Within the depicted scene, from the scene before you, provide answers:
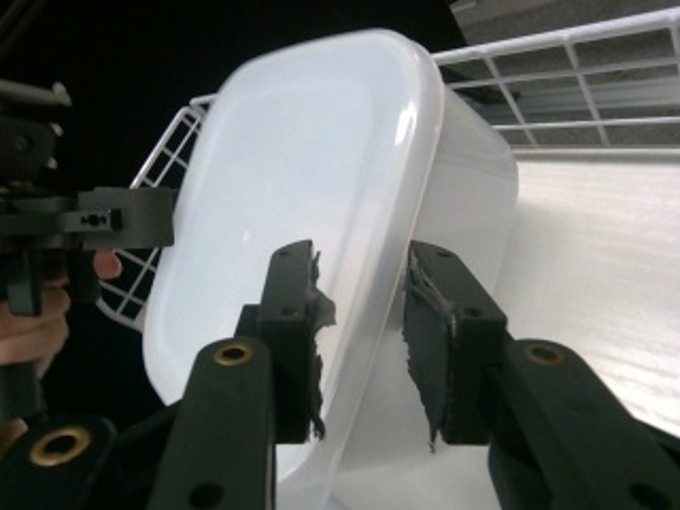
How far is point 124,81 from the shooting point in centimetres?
61.9

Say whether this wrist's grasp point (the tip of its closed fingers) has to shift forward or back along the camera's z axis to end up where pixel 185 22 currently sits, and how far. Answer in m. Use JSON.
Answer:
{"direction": "forward", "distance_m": 0.525}

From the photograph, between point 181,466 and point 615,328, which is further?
point 615,328

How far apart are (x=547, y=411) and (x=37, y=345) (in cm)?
23.9

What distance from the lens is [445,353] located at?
7.9cm

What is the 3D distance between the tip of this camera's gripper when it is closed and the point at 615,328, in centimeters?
26.6

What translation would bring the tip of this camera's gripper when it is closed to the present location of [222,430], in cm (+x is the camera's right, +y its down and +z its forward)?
(-1.9, 1.5, -5.8)

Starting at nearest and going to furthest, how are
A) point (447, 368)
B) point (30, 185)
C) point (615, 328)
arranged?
point (447, 368) < point (30, 185) < point (615, 328)

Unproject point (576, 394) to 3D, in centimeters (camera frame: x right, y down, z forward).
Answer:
(3.2, 1.9, 6.3)

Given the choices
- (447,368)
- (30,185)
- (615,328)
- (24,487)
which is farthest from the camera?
(615,328)

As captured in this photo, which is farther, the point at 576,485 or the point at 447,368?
the point at 447,368

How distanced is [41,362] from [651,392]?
345mm

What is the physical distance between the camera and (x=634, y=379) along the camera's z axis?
0.289 m

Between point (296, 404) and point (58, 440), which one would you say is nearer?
point (58, 440)

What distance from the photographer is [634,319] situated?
1.000ft

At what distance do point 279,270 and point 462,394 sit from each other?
0.042 m

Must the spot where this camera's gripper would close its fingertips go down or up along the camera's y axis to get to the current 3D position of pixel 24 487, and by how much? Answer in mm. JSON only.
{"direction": "down", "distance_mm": 18}

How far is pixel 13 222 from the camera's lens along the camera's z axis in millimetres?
171

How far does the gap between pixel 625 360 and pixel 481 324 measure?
276mm

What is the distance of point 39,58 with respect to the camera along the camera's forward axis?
55.2cm

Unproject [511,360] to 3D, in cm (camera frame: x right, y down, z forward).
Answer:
(2.6, 1.6, 7.1)

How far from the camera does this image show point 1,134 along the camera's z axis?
8.11 inches

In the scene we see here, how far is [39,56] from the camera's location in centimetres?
55.1

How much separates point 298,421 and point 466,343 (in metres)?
0.032

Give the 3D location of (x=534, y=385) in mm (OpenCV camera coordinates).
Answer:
(27, 18, 64)

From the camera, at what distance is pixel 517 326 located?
0.345m
